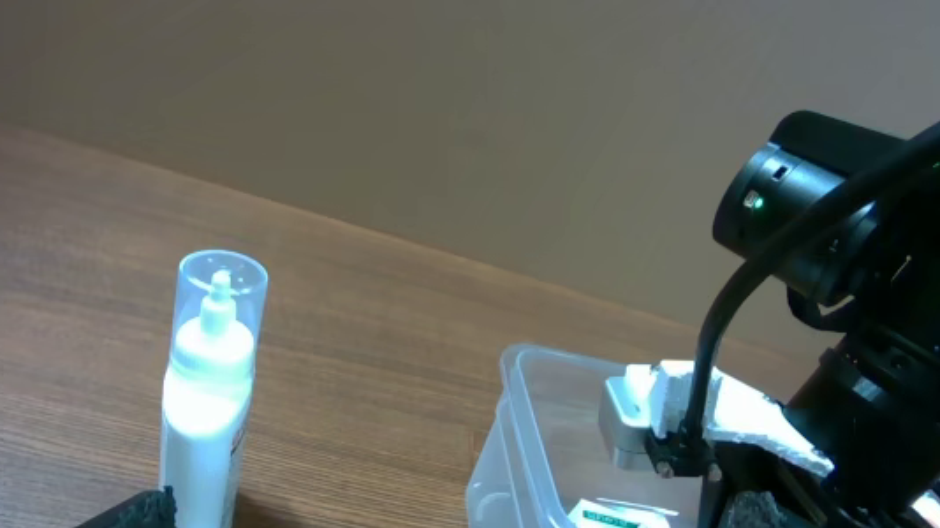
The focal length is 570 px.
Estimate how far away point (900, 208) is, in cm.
21.6
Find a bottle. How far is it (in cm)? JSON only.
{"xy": [220, 284], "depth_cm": 19.8}
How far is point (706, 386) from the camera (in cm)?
21.4
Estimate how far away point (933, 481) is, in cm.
21.9
